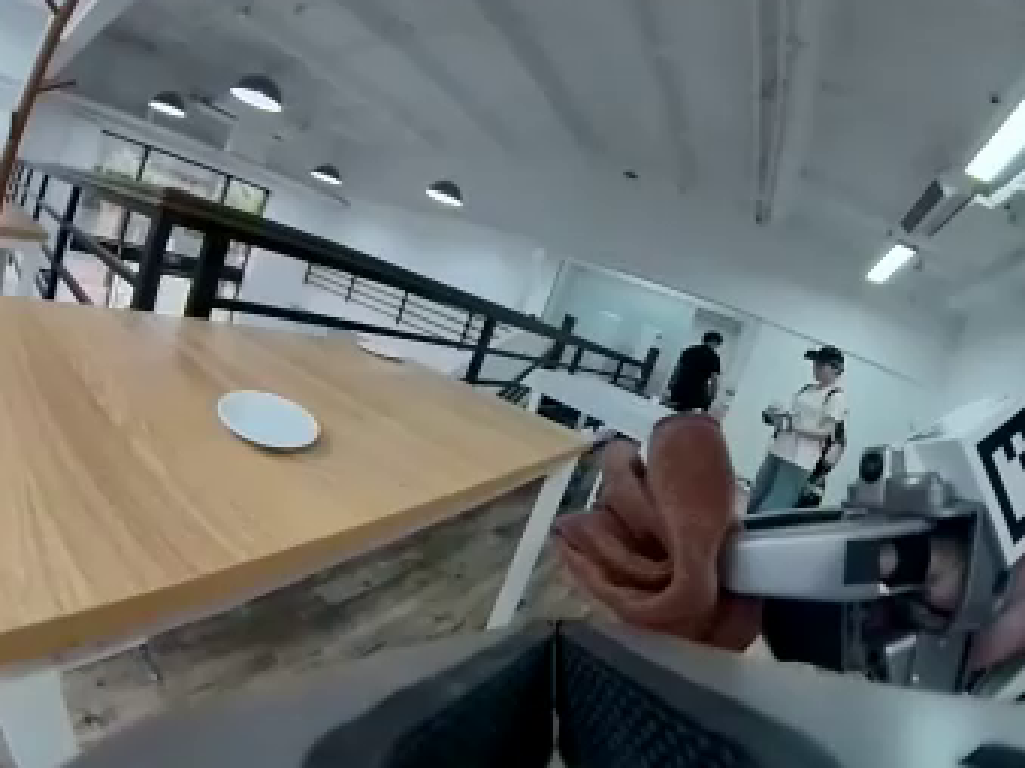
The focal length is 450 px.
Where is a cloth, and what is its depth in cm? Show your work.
Position in the image: (642, 551)
Edge pixels: (564, 559), (733, 527)
Apparent size = sqrt((733 - 564)**2 + (559 - 527)**2) = 172 px
Actual size ~ 6.6 cm
Depth = focal length * actual size / apparent size = 450 * 6.6 / 172 = 17.3 cm
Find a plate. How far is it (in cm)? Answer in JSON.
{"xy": [273, 421], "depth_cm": 52.8}
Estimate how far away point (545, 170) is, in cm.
577.1
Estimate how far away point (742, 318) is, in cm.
541.5
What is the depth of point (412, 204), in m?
6.069
